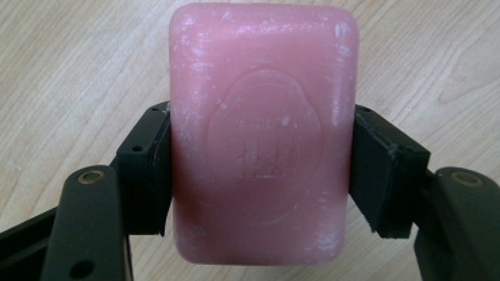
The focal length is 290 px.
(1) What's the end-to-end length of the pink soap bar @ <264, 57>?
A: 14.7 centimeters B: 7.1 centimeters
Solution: B
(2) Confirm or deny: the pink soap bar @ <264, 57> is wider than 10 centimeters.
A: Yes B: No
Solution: B
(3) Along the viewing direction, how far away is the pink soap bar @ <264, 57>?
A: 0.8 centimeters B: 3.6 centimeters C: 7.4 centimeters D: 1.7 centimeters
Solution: C
